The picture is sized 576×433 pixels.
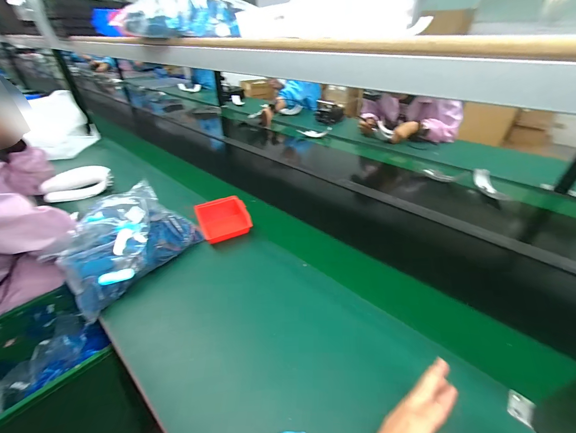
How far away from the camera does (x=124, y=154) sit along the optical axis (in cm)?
115.6

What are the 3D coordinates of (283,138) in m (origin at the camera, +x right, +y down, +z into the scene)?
(-0.035, -0.571, 1.844)

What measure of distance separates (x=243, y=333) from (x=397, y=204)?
0.664 meters

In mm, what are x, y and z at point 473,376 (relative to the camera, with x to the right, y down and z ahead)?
(303, 262, 413)

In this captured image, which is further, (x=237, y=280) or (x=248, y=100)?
(x=248, y=100)

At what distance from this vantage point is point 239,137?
6.516 ft

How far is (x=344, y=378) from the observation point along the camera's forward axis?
55.1cm

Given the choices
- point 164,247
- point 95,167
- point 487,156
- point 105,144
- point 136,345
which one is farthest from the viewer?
point 487,156

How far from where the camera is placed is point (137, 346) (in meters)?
0.452

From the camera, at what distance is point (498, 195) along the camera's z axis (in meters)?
0.884

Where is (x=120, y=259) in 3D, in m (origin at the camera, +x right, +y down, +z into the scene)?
(-0.365, 0.094, 0.550)

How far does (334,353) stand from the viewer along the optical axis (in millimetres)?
575

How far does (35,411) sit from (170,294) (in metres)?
0.721

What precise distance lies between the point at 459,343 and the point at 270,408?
1.361ft

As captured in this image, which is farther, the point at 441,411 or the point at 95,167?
the point at 95,167

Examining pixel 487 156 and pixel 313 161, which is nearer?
pixel 487 156

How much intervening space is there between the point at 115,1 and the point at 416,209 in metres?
1.571

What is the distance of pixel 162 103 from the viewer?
2396 mm

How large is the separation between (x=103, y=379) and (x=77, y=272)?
0.638 meters

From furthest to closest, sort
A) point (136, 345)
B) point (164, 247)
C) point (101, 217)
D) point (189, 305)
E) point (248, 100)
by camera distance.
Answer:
point (248, 100)
point (101, 217)
point (164, 247)
point (189, 305)
point (136, 345)

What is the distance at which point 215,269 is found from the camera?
24.47 inches

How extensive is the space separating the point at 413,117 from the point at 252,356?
4.601 ft

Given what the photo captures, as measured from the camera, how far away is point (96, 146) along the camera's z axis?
3.868 feet
